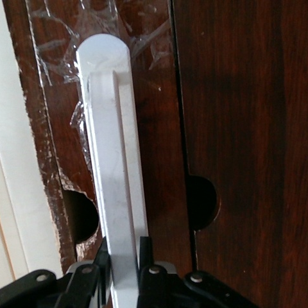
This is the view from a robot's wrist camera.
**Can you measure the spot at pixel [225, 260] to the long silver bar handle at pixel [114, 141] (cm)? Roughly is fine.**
13 cm

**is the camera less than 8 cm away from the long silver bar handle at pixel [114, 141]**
no

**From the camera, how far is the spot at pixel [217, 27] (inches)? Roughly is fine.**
6 in

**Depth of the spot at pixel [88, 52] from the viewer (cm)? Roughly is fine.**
14 cm

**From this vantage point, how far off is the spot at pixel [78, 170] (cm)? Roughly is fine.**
16 cm

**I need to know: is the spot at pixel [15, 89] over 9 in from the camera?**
no

